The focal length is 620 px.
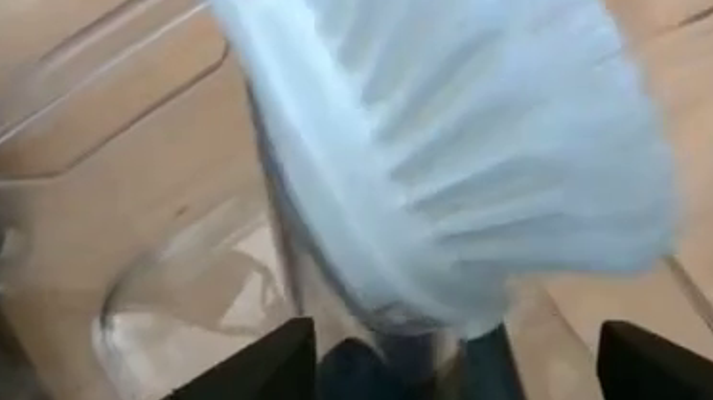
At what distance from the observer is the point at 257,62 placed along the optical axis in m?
0.10

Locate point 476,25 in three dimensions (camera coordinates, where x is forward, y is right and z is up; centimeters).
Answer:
(8.2, 1.6, 2.3)

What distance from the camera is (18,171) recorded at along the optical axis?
0.25m

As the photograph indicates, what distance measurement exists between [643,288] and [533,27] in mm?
178

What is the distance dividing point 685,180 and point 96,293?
228mm

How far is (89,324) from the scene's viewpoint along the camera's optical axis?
234 mm

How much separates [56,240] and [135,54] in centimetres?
7.9

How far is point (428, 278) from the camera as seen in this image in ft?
0.30

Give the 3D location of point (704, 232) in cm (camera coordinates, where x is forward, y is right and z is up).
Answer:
(22.9, 13.2, -1.2)

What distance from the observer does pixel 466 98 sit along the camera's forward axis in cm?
8.5

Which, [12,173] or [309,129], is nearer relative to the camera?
[309,129]

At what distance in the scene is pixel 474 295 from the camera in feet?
0.31

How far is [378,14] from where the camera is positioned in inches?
3.54

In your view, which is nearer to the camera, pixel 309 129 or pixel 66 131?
pixel 309 129

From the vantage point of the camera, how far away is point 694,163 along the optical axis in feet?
0.77

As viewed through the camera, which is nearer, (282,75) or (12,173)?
(282,75)

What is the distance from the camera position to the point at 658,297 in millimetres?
226

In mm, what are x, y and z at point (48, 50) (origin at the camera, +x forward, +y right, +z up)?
(254, -122, 59)

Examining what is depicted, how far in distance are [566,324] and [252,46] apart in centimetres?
17.3

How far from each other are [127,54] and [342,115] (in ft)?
0.61
